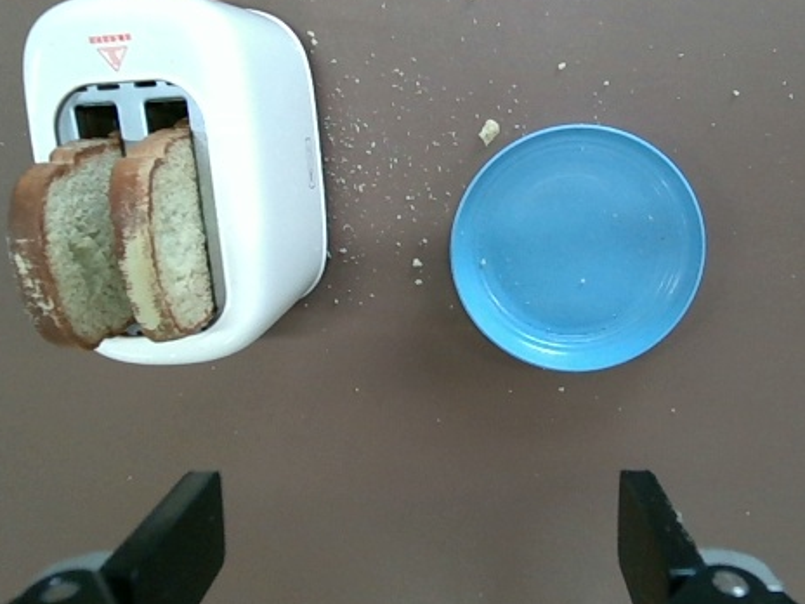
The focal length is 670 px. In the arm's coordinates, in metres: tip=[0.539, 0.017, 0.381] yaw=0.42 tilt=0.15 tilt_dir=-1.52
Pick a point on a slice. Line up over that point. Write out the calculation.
Slice: at (61, 223)
Spot straight below the gripper: (477, 203)
Offset right in the picture ~ -0.204 m
Offset up in the picture ~ 0.029 m, ignoring height (the point only appears below the landing spot because of the viewpoint)
Picture right, in the arm's axes = (cos(yaw), sin(yaw)) = (cos(0.42), sin(0.42)) = (0.913, 0.408)
Picture up, in the arm's axes = (-sin(yaw), cos(yaw)) = (-0.408, 0.913)
Move = offset right * picture right + offset up * picture up = -0.204 * (0.913, 0.408) + 0.029 * (-0.408, 0.913) = (-0.198, -0.057) m
Goal = tip + move = (0.539, 0.017) + (-0.198, -0.057) = (0.341, -0.040) m
Distance to move = sqrt((-0.198)**2 + (-0.057)**2) = 0.206 m
Already lined up (within 0.02 m)? 0.206 >= 0.02, so no
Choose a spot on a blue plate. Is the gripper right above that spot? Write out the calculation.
Blue plate: at (576, 231)
Spot straight below the gripper: (477, 203)
Offset right in the picture ~ 0.079 m
Offset up in the picture ~ -0.025 m
Picture right, in the arm's axes = (cos(yaw), sin(yaw)) = (cos(0.42), sin(0.42)) = (0.913, 0.408)
Picture up, in the arm's axes = (-sin(yaw), cos(yaw)) = (-0.408, 0.913)
Move = offset right * picture right + offset up * picture up = 0.079 * (0.913, 0.408) + (-0.025) * (-0.408, 0.913) = (0.082, 0.009) m
Goal = tip + move = (0.539, 0.017) + (0.082, 0.009) = (0.621, 0.026) m
Distance to move = sqrt(0.082**2 + 0.009**2) = 0.082 m
Lined up (within 0.02 m)? 0.082 >= 0.02, so no
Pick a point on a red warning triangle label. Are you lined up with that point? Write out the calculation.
Red warning triangle label: at (115, 54)
Spot straight below the gripper: (477, 203)
Offset right in the picture ~ -0.194 m
Offset up in the picture ~ 0.113 m
Picture right, in the arm's axes = (cos(yaw), sin(yaw)) = (cos(0.42), sin(0.42)) = (0.913, 0.408)
Picture up, in the arm's axes = (-sin(yaw), cos(yaw)) = (-0.408, 0.913)
Move = offset right * picture right + offset up * picture up = -0.194 * (0.913, 0.408) + 0.113 * (-0.408, 0.913) = (-0.223, 0.024) m
Goal = tip + move = (0.539, 0.017) + (-0.223, 0.024) = (0.316, 0.041) m
Distance to move = sqrt((-0.223)**2 + 0.024**2) = 0.224 m
Lined up (within 0.02 m)? 0.224 >= 0.02, so no
